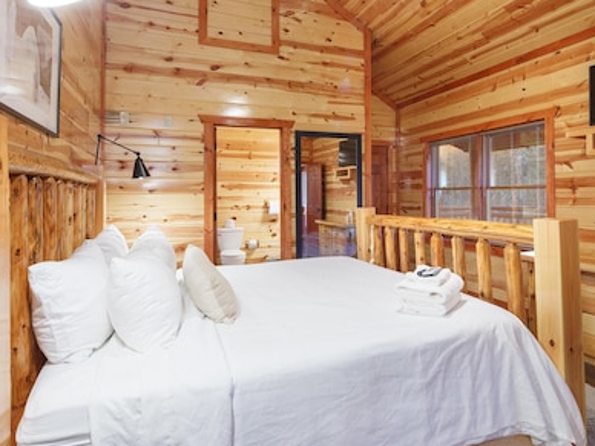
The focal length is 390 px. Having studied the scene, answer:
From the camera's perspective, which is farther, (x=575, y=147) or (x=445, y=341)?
(x=575, y=147)

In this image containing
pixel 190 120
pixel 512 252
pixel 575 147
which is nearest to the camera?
pixel 512 252

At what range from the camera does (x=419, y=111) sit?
5517 mm

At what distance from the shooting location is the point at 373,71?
557 centimetres

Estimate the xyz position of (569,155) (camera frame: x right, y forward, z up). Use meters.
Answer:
(2.60, 3.50, 0.65)

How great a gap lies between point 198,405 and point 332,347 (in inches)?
18.9

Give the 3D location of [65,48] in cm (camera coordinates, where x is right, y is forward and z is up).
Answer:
(-132, 224, 102)

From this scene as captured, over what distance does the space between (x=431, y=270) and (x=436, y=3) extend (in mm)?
3337

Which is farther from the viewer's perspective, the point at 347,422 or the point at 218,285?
the point at 218,285

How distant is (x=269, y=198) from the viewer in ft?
19.5

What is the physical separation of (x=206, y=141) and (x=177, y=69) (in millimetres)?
831

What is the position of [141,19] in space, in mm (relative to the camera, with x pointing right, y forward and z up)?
(-1633, 4041, 2177)

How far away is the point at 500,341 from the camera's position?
1.62m

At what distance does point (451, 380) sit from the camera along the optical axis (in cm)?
155

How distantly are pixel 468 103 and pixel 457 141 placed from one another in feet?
1.77

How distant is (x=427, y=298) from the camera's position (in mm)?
1746

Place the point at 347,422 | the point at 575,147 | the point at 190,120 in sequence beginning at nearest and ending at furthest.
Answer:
the point at 347,422, the point at 575,147, the point at 190,120

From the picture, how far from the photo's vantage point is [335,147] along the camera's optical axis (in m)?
7.18

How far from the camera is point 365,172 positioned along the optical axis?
4942 millimetres

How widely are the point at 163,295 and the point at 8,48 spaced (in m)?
1.02

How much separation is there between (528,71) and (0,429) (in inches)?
185

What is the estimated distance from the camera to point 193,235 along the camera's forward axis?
4426 mm

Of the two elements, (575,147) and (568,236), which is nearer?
(568,236)
